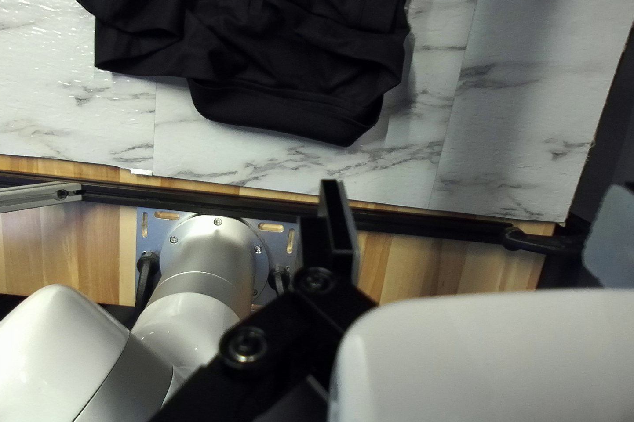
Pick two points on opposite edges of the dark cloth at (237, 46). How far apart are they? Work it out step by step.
Actual span: about 29.3 cm
Edge pixels: (95, 46), (402, 46)
Apparent span = 402 - 95 = 307 px
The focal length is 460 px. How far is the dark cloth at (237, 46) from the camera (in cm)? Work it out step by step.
Depth = focal length * actual span / apparent span = 460 * 29.3 / 307 = 43.9 cm
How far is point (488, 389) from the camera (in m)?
0.06
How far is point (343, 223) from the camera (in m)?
0.12
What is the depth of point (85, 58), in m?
0.47
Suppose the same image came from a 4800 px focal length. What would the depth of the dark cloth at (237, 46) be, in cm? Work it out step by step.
Depth = focal length * actual span / apparent span = 4800 * 29.3 / 307 = 458.1 cm
